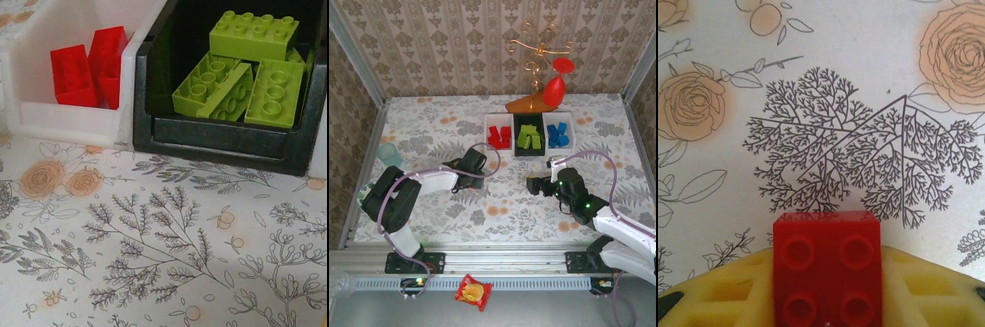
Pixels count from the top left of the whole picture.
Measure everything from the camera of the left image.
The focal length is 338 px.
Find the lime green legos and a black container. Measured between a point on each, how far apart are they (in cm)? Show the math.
Lime green legos: at (254, 35), depth ≈ 26.0 cm
Black container: at (224, 138), depth ≈ 22.3 cm
Offset across the image ≈ 9.4 cm
Depth offset = 26.0 - 22.3 = 3.7 cm
Straight-line distance = √(offset across the image² + depth offset²) = √(9.4² + 3.7²) = 10.1 cm
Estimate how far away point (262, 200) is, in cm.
23.6
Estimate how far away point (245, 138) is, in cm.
21.8
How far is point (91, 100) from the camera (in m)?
0.280
